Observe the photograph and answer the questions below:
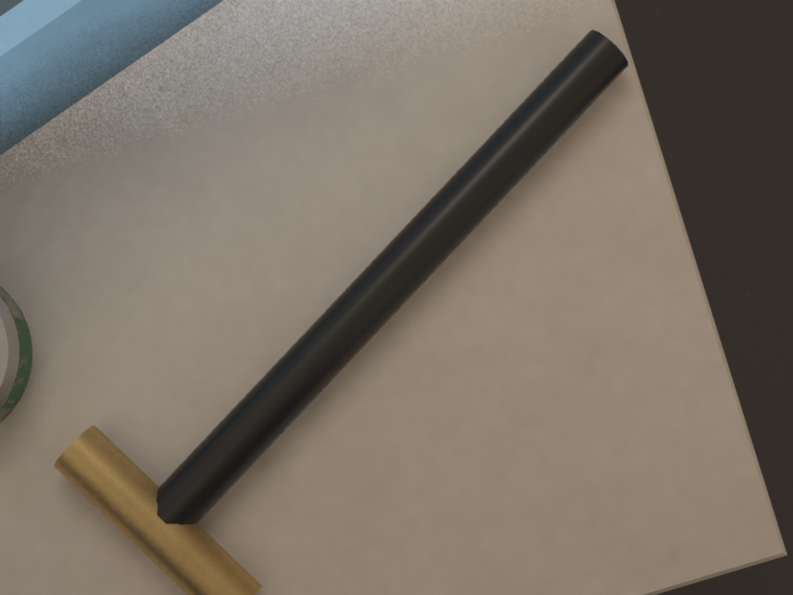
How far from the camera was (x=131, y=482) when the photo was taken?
29.34 inches

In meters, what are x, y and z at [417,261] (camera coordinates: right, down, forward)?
(0.010, -0.017, 0.751)

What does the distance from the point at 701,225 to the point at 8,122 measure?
2.607ft

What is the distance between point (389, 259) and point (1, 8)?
0.229 m

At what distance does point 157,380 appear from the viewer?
0.773 m

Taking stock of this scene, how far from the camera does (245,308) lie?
0.775m

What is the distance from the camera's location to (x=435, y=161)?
780mm

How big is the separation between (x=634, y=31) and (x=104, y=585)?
2.712 feet

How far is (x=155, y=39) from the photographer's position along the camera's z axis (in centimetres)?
77.4

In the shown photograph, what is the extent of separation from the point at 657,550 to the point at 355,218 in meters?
0.215

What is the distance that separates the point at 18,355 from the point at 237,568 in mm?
142

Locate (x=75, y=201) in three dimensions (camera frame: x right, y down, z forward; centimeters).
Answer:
(-15.6, -4.7, 78.0)

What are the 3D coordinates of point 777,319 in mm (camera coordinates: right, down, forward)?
(331, 19, 1395)

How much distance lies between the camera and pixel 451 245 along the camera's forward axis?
0.756 metres

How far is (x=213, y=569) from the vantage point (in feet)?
2.430

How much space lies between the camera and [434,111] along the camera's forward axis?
30.76 inches

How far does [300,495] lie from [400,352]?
0.275ft

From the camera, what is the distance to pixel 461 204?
752 mm
